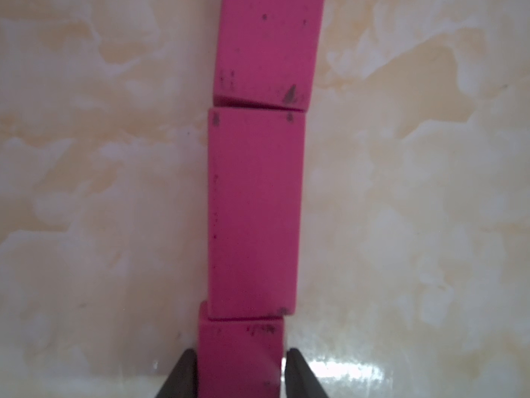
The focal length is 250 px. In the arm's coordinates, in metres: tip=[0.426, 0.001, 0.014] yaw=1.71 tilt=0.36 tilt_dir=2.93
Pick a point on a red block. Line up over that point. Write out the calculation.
Red block: at (238, 346)
Where the gripper would land: (242, 360)
Offset right in the picture ≈ -0.003 m
Offset up in the picture ≈ 0.016 m
Picture right, in the arm's axes = (cos(yaw), sin(yaw)) = (cos(1.71), sin(1.71)) = (-0.139, 0.990)
Picture up, in the arm's axes = (-sin(yaw), cos(yaw)) = (-0.990, -0.139)
Move = offset right × picture right + offset up × picture up = -0.003 × (-0.139, 0.990) + 0.016 × (-0.990, -0.139) = (-0.015, -0.005) m
Target = tip + move = (0.426, 0.001) + (-0.015, -0.005) = (0.411, -0.004) m
Distance to move = √((-0.015)² + (-0.005)²) = 0.016 m
Lined up before moving (within 0.02 m)? 0.016 < 0.02, so yes
